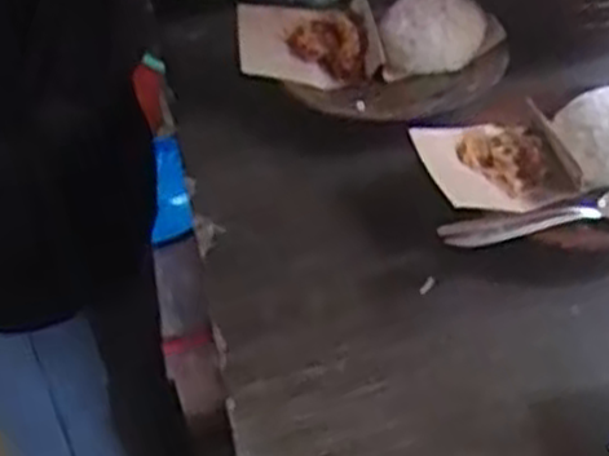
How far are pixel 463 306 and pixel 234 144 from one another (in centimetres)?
26.8

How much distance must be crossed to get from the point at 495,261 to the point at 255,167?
230 mm

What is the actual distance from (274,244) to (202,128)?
0.521 ft

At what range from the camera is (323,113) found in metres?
0.82

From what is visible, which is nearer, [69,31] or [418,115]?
[418,115]

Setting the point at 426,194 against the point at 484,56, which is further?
the point at 484,56

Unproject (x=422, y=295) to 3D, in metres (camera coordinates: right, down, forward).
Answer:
(0.077, 0.044, 0.657)

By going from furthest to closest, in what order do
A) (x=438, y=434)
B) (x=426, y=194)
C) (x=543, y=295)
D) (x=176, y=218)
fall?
(x=176, y=218) > (x=426, y=194) > (x=543, y=295) > (x=438, y=434)

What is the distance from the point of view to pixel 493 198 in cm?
70.4

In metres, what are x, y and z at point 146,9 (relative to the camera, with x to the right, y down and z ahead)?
(-0.133, -0.185, 0.861)

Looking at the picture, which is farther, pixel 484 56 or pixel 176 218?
pixel 176 218

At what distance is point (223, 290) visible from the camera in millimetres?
705

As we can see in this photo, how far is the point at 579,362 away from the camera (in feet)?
1.96

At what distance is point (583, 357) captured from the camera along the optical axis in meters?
0.60

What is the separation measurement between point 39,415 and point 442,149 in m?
0.54

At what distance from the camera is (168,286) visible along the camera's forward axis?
67.54 inches

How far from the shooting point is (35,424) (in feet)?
3.43

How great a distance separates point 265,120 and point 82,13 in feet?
0.60

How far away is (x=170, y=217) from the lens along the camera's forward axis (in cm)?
167.6

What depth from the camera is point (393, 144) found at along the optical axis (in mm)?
777

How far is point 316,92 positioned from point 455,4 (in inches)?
5.56

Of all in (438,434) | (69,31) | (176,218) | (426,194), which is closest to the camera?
(438,434)

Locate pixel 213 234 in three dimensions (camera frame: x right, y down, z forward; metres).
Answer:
(-0.065, 0.004, 0.734)
